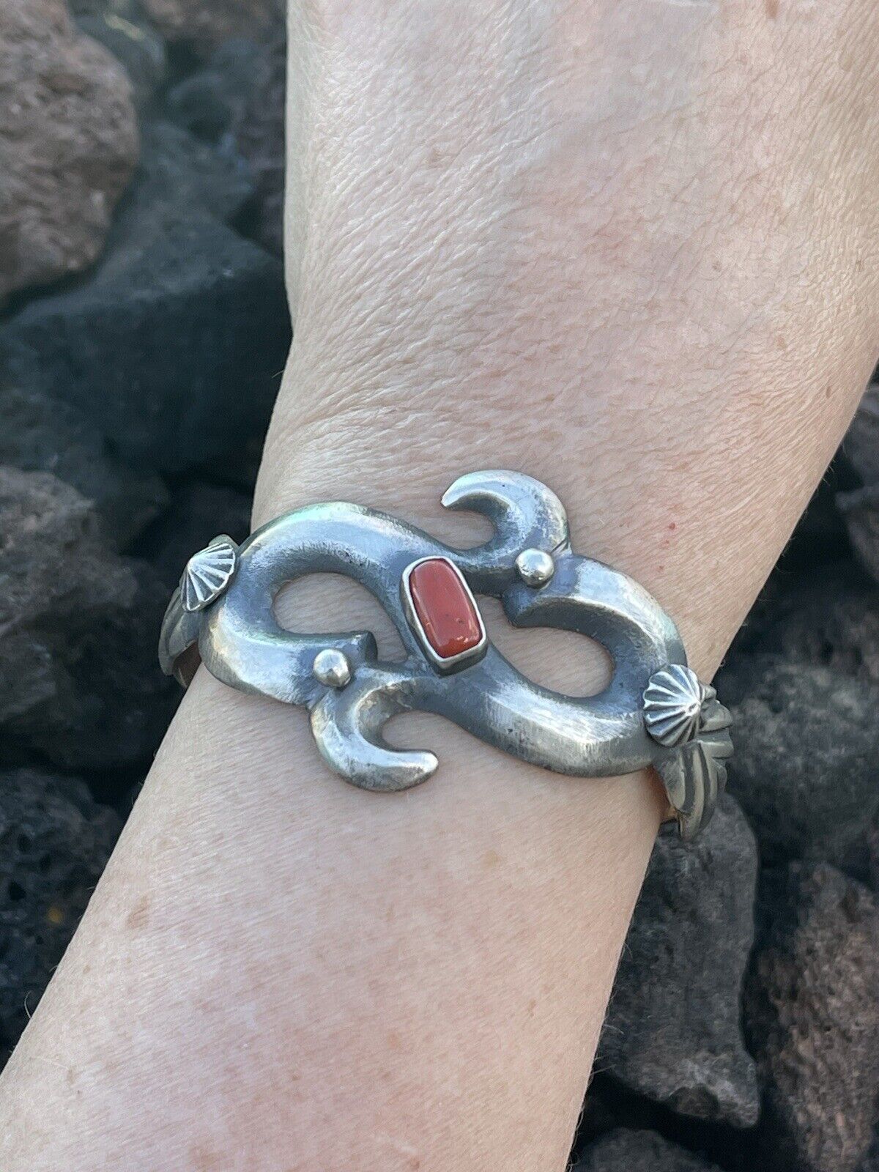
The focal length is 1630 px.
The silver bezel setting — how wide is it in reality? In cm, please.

0.8 cm

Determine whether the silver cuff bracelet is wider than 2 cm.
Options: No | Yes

Yes

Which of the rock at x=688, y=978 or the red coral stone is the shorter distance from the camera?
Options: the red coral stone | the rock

the red coral stone

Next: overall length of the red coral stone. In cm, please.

1.2 cm

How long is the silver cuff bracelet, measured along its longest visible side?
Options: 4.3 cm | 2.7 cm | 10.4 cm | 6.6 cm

6.6 cm

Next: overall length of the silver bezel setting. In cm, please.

1.4 cm

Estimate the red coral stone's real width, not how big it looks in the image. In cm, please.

0.7 cm

